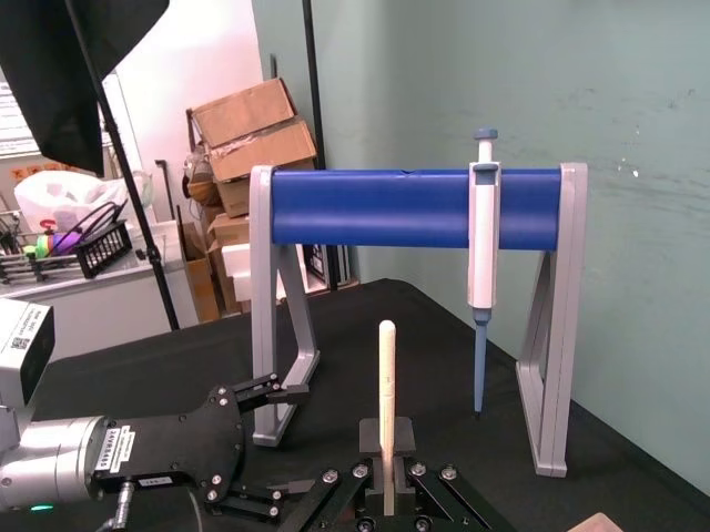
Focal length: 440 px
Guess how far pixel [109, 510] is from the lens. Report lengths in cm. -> 40.5
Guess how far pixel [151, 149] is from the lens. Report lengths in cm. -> 234.1
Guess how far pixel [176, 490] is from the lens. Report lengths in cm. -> 41.5
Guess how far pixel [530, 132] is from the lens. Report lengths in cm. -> 80.8
